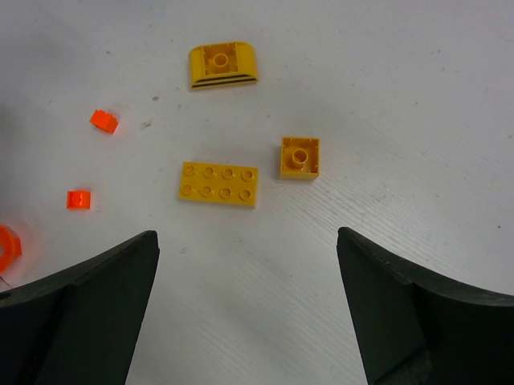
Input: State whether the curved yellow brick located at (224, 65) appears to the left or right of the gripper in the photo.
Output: Left.
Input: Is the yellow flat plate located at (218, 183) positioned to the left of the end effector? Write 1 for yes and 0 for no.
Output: 1
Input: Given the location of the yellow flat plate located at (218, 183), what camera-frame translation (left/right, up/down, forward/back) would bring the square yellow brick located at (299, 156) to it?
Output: Left: 68 millimetres, down: 23 millimetres, back: 9 millimetres.
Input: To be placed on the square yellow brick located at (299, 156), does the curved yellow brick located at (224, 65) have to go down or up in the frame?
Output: Down.
